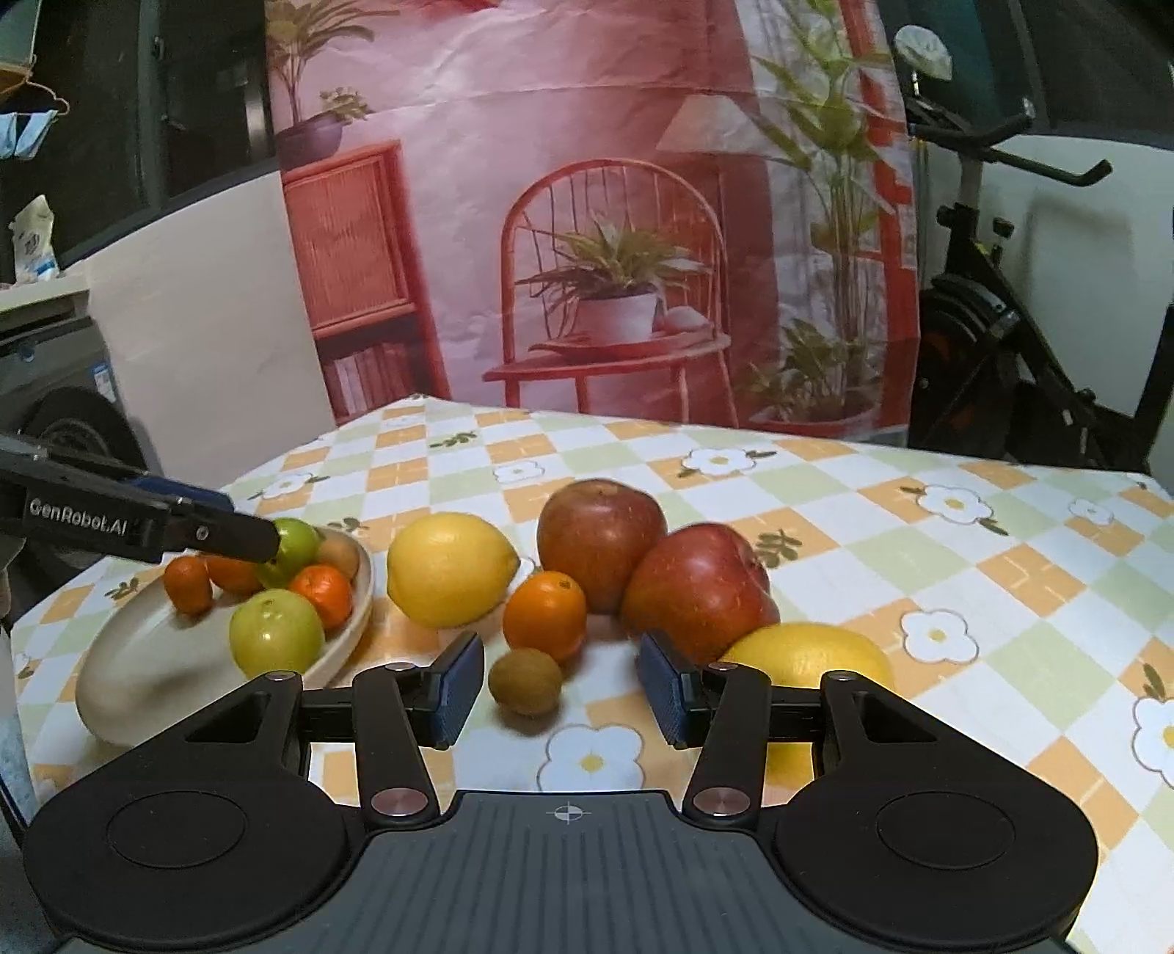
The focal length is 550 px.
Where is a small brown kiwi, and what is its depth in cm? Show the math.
Location: (525, 678)
Edges: (518, 715), (533, 648)
Size in the image = √((533 - 518)² + (715 - 648)²) = 69 px
True size ≈ 2.7 cm
Distance = focal length × true size / size in the image = 550 × 2.7 / 69 = 21.5 cm
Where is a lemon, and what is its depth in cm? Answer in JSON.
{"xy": [450, 567], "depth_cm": 24.2}
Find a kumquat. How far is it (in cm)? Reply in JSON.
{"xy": [545, 613], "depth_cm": 21.9}
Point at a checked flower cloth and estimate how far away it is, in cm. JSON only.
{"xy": [954, 557], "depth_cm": 24.9}
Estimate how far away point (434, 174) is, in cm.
74.3
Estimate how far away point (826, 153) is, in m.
0.818
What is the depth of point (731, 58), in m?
0.710
